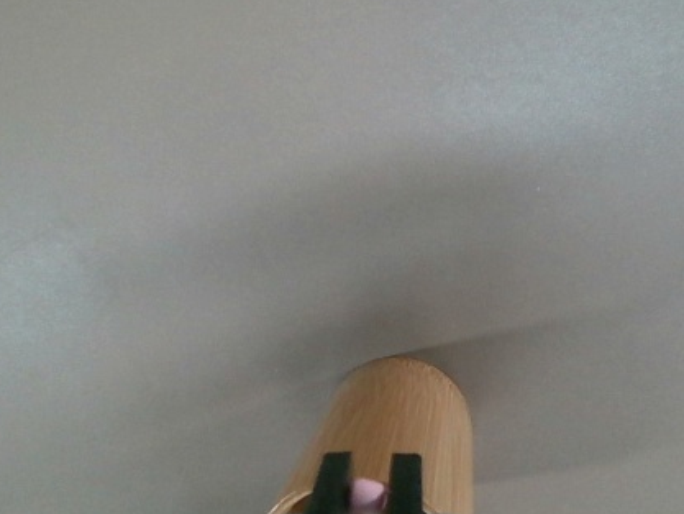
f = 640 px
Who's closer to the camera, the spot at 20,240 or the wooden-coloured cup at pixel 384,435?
The wooden-coloured cup at pixel 384,435
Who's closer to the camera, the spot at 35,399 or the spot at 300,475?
The spot at 300,475
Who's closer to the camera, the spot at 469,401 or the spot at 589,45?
The spot at 589,45
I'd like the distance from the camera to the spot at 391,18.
31.3 centimetres
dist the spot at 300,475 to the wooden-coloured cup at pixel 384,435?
3.8 centimetres
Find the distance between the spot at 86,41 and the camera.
34.8 centimetres
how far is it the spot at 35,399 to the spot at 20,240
9.5 centimetres
